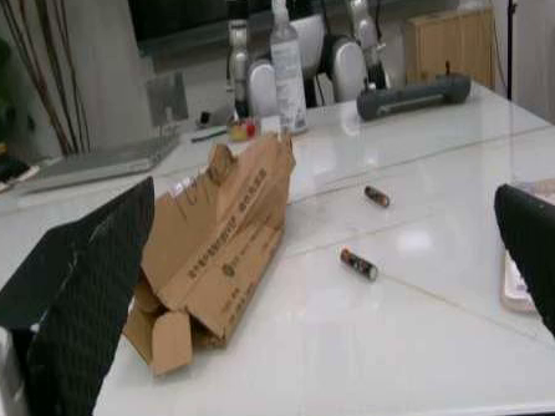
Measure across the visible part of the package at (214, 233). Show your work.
Physical span: about 18.5 cm
Edges: (182, 365), (234, 157)
Apparent span = sqrt((234 - 182)^2 + (365 - 157)^2) = 214 px
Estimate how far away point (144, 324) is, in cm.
31.3
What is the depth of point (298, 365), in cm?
28.2
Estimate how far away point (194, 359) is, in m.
0.307
